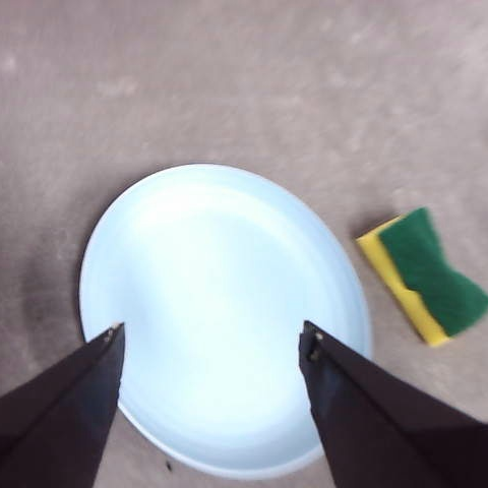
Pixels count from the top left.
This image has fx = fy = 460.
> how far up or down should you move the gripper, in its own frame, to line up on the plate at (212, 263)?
down: 5.7 cm
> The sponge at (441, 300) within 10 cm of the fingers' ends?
no
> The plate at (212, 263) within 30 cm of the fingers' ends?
yes
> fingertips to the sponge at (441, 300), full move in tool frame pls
right: 18.2 cm, then down: 10.1 cm, then forward: 22.9 cm
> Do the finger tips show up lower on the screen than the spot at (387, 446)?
no
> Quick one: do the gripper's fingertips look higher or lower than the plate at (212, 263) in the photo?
lower
